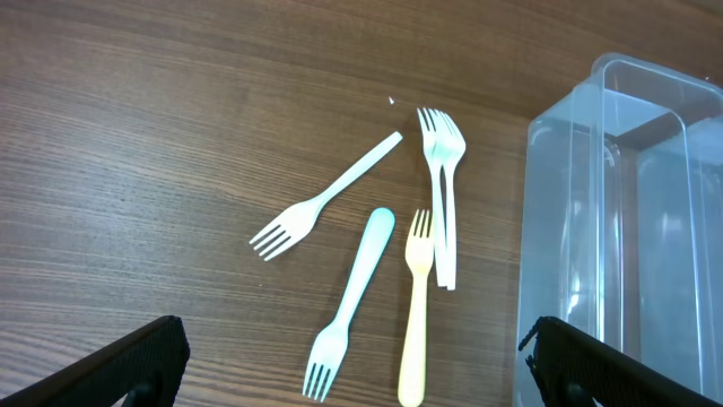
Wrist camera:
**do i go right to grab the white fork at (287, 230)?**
no

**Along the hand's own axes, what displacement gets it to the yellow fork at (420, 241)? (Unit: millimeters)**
51 to the right; 98 down; 203 forward

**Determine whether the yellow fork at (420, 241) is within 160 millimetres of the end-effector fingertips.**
no

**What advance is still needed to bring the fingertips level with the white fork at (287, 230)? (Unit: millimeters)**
188

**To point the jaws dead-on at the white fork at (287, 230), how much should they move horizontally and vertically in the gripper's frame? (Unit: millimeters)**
60 to the left; 78 down

